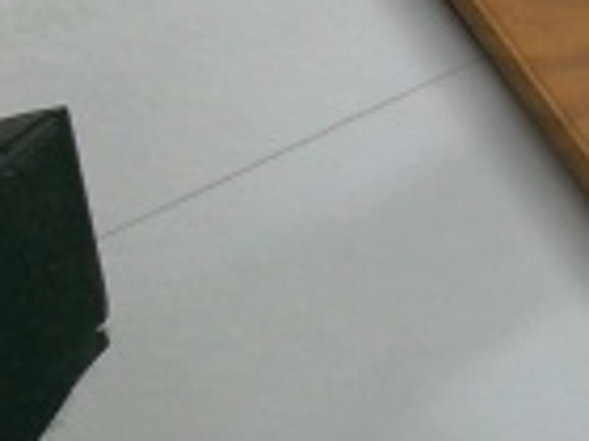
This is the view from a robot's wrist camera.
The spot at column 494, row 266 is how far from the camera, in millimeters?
It's about 181 millimeters away.
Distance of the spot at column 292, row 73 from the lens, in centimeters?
19.5 centimeters or so.
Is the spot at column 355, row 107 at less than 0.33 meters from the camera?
Yep.
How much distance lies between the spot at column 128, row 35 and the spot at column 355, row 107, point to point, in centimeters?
I'd say 4.8 centimeters.
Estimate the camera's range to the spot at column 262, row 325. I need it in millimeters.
About 172 millimeters from the camera.
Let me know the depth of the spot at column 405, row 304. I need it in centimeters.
Looks like 17.6 centimeters.
